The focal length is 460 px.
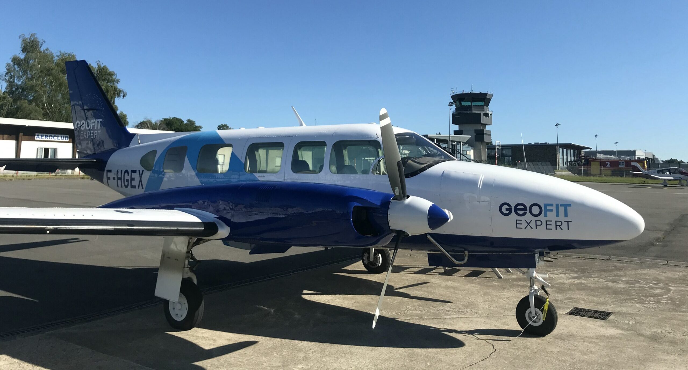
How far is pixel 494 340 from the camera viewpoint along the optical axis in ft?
17.5

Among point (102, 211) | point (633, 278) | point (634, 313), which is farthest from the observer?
point (633, 278)

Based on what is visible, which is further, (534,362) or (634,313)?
(634,313)

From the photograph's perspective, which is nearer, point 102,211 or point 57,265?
point 102,211

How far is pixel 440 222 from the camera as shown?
15.9ft

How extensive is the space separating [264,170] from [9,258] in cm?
648

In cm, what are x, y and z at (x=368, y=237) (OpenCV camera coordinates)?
(27, 57, 504)

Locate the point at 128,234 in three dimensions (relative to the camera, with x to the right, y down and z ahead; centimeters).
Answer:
(-232, 54, 496)

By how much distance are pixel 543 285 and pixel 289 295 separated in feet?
12.4

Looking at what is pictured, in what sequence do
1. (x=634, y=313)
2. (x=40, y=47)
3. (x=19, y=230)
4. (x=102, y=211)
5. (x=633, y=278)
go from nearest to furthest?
1. (x=19, y=230)
2. (x=102, y=211)
3. (x=634, y=313)
4. (x=633, y=278)
5. (x=40, y=47)

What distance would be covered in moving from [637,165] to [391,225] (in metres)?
54.6

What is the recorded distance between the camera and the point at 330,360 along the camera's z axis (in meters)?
4.76

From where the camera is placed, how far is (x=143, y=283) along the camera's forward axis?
7.98 metres

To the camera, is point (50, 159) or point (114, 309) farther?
point (50, 159)

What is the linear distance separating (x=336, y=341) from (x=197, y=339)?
1656 millimetres

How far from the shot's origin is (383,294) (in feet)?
15.9

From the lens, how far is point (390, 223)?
4.97 m

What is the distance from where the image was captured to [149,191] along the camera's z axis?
8336 millimetres

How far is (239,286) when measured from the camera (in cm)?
793

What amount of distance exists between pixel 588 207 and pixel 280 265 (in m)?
6.24

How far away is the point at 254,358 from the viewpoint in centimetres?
487

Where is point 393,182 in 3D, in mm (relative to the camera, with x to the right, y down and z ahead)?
(544, -25, 5086)

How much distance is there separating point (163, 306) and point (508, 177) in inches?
183
